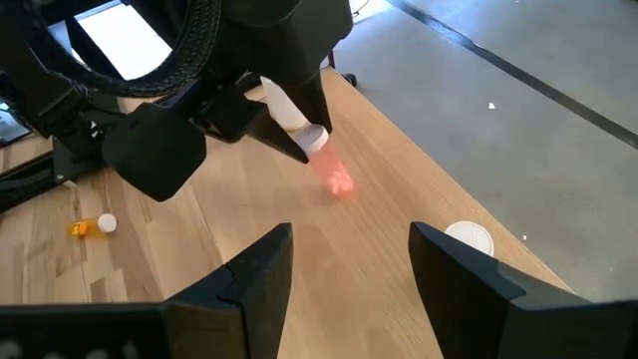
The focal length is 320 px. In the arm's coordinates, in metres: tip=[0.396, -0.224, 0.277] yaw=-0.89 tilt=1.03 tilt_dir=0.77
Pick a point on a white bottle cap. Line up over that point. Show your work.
White bottle cap: at (466, 230)
Where the gripper would land: (373, 330)
Offset right in the picture ~ 0.058 m
Offset up in the picture ~ 0.035 m
Picture right, in the arm's axes = (cos(yaw), sin(yaw)) = (cos(-0.89), sin(-0.89)) = (0.629, -0.777)
Picture up, in the arm's axes = (-sin(yaw), cos(yaw)) = (0.777, 0.629)
Move = offset right * picture right + offset up * picture up = 0.058 * (0.629, -0.777) + 0.035 * (0.777, 0.629) = (0.064, -0.023) m
Goal = tip + move = (0.396, -0.224) + (0.064, -0.023) = (0.460, -0.247) m
Length of the move = sqrt(0.064**2 + (-0.023)**2) = 0.068 m
Lined up already (within 0.02 m)? 0.068 >= 0.02, so no
